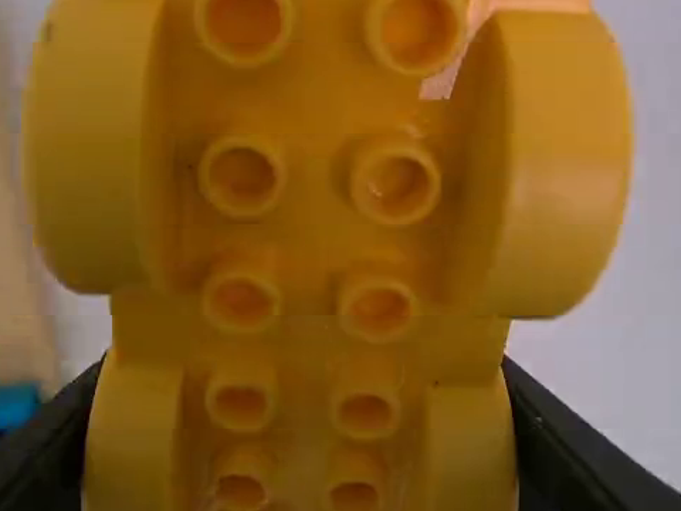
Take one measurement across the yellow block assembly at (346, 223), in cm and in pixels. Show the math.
Physical size ≈ 6.0 cm
Edges: (34, 223), (620, 223)
Size in the image = 620 − 34 = 586 px
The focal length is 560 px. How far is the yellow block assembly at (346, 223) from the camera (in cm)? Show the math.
Distance from the camera = focal length × physical size ÷ size in the image = 560 × 6.0 ÷ 586 = 5.7 cm
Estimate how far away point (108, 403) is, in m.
0.069
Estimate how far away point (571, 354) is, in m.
0.250
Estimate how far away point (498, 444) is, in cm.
6.5
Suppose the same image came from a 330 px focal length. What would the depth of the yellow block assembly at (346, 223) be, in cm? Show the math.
Distance from the camera = focal length × physical size ÷ size in the image = 330 × 6.0 ÷ 586 = 3.4 cm
